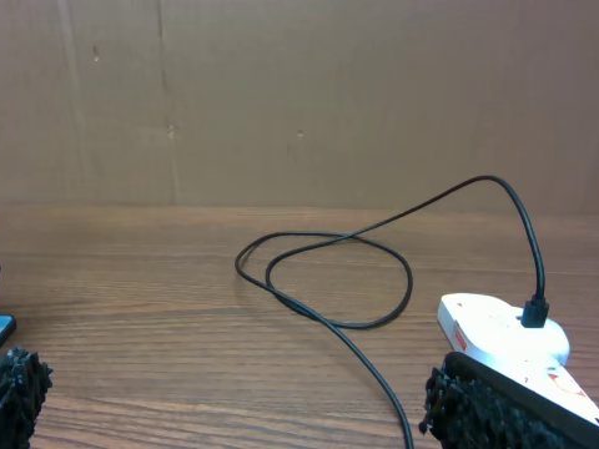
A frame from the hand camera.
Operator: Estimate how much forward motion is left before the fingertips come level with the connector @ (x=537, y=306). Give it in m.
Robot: 0.161
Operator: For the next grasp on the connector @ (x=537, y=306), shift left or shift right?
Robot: right
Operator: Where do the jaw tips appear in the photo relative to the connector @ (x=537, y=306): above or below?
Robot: below
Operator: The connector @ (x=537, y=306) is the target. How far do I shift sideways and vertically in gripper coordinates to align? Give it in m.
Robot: right by 0.205 / down by 0.098
